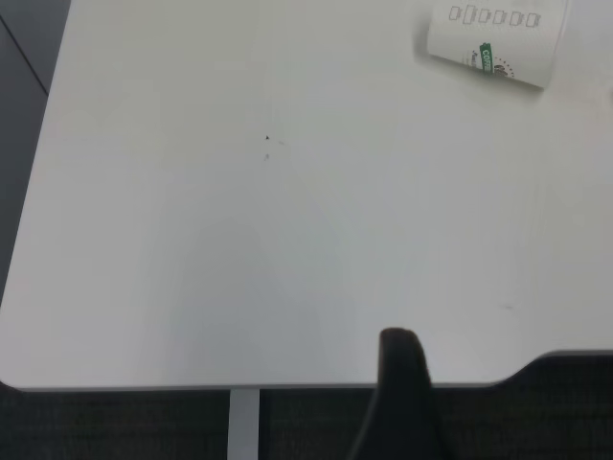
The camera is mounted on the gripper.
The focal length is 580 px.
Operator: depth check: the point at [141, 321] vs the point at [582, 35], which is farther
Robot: The point at [582, 35]
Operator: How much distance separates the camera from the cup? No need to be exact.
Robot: 56 cm
